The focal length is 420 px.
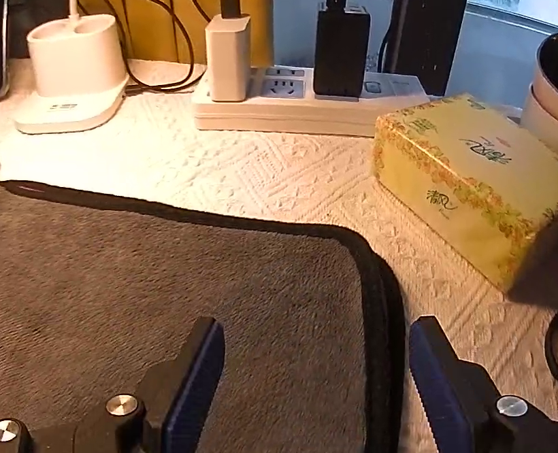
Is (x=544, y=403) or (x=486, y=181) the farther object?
(x=486, y=181)

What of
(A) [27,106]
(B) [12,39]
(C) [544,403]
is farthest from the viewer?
(B) [12,39]

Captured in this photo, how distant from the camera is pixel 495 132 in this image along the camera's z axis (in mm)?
231

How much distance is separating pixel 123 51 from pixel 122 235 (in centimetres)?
26.3

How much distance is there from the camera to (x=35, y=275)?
8.01 inches

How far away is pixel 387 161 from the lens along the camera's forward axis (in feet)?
0.830

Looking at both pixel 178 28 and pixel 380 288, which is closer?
pixel 380 288

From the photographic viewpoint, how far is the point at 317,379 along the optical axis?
0.552ft

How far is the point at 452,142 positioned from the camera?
224mm

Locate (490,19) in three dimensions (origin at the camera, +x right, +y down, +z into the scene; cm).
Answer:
(92.4, -92.4, 153.0)

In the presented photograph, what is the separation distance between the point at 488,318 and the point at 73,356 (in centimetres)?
20.7

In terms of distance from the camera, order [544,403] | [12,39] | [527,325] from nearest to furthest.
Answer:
[544,403] → [527,325] → [12,39]

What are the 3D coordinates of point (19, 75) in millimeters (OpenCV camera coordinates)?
(-300, -168, 390)

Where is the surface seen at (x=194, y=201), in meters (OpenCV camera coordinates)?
(-0.054, -0.016, 0.264)

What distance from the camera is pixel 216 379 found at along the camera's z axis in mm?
109

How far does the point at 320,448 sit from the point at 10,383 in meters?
0.141

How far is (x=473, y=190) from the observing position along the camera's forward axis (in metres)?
0.199

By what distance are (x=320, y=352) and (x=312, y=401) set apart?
0.079ft

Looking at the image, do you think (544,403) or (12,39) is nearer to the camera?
(544,403)

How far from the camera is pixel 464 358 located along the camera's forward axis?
182 millimetres

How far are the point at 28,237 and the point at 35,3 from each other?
0.314 meters

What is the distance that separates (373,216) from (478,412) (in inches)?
7.39

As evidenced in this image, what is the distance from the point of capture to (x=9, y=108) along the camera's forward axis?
0.352m
